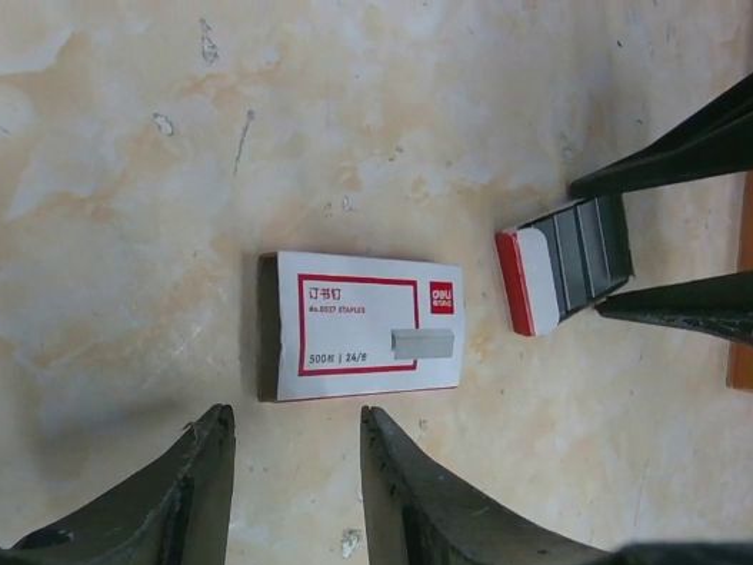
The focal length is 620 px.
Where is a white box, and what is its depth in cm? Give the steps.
Pixel: (363, 315)
Opposite edges: (361, 258), (361, 394)
Size in the image = 394 − 258 = 136 px
Actual size ≈ 3.8 cm
Distance from the camera = focal length × actual size / size in the image = 620 × 3.8 / 136 = 17.3 cm
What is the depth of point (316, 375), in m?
0.16
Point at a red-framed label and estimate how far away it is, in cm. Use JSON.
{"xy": [313, 293], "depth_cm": 16.2}
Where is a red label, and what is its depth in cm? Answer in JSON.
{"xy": [439, 286], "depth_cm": 18.8}
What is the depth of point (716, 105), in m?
0.22
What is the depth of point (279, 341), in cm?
15.8
